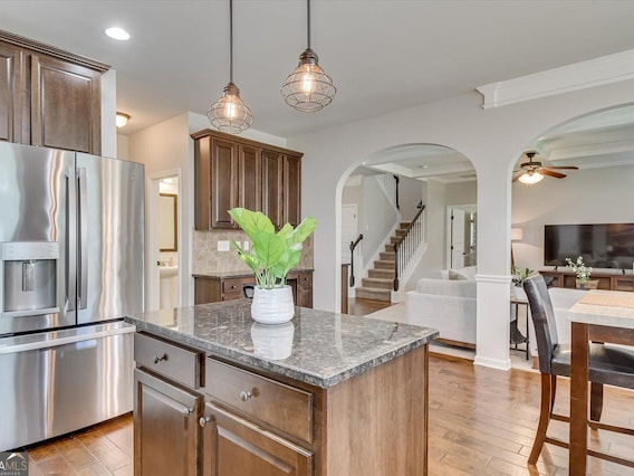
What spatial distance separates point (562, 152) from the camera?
21.1 feet

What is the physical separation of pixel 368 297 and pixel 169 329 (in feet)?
24.4

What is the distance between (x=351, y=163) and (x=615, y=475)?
3.84 metres

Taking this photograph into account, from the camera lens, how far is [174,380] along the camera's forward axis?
1.55m

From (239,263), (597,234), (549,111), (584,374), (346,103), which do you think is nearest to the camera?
(584,374)

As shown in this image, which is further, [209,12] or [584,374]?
[209,12]

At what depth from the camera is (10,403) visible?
2.26 m

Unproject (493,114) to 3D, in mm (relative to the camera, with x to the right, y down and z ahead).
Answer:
(1774, -1237, 3821)

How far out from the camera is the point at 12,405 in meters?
2.27

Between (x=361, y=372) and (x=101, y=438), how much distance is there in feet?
7.60

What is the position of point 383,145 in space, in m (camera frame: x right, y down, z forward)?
(0.81, -1.12, 4.65)

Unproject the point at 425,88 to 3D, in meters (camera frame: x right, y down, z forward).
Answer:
(1.09, -1.49, 3.81)

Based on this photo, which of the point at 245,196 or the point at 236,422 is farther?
the point at 245,196

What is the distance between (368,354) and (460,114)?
3555 mm

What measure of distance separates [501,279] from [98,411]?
3628 mm

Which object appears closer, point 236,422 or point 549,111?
point 236,422

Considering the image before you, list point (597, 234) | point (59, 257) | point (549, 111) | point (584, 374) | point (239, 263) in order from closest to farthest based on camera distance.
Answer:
point (584, 374) → point (59, 257) → point (549, 111) → point (239, 263) → point (597, 234)

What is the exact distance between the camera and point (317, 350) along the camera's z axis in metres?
1.25

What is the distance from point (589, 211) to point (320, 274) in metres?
5.78

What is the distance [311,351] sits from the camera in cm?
124

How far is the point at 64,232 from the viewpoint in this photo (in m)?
2.45

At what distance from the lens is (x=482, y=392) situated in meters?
3.22

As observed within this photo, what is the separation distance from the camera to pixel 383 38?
112 inches
